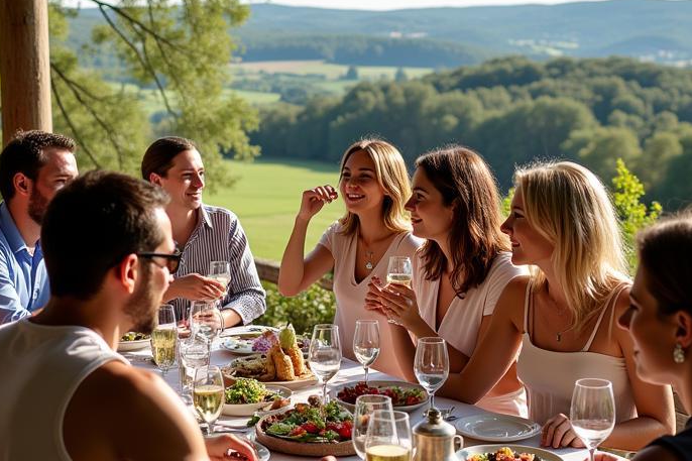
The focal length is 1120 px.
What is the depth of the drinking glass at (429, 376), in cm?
286.5
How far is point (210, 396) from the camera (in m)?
2.773
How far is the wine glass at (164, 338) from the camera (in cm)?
340.2
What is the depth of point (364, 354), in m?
3.139
